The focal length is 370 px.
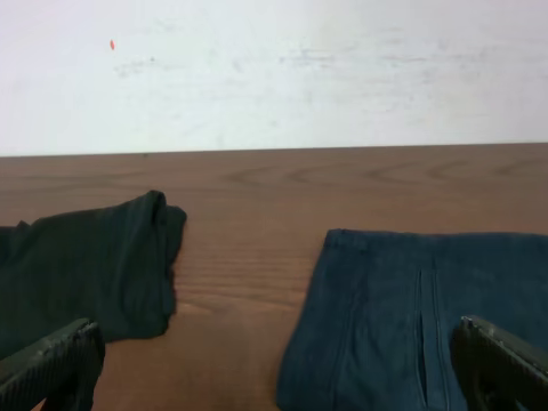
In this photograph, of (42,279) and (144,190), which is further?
(144,190)

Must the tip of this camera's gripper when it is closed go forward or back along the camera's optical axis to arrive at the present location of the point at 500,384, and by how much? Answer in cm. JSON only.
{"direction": "back", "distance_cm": 2.1}

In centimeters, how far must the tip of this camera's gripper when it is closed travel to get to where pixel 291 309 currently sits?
23.1

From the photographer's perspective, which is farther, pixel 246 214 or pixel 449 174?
pixel 449 174

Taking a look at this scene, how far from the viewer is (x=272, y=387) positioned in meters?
0.258

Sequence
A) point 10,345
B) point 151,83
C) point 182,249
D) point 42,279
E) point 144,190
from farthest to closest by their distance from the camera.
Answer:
point 151,83, point 144,190, point 182,249, point 42,279, point 10,345

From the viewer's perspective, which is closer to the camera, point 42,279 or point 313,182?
point 42,279

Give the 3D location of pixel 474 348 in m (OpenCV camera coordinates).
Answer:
(0.047, 0.033, 0.085)

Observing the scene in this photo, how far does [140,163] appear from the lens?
1.883 ft

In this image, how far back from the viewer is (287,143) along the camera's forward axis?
0.597 meters

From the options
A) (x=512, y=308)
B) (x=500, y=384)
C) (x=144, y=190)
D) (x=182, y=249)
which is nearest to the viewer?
(x=500, y=384)

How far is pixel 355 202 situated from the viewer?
46.7cm

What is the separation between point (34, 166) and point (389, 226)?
529mm

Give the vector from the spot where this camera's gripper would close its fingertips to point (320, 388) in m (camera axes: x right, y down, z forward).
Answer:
(0.031, 0.092, 0.157)

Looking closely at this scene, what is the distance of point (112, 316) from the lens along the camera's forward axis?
0.297 m

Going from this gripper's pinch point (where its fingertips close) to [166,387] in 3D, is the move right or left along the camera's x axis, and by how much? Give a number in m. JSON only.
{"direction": "left", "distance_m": 0.076}

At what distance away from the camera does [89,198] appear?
0.487 metres

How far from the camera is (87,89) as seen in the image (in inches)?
21.66

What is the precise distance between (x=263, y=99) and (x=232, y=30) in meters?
0.105

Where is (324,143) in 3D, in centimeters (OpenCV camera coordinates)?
(8.2, -10.0, 59.8)

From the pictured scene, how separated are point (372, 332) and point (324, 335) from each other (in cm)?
3.8

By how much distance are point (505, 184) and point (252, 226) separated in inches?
13.95

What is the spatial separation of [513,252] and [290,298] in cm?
22.9

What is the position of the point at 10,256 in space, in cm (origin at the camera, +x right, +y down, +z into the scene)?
(-25.5, 4.9, 36.0)

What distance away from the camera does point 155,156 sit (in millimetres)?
594

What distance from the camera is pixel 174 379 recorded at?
265mm

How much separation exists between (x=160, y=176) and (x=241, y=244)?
0.679 ft
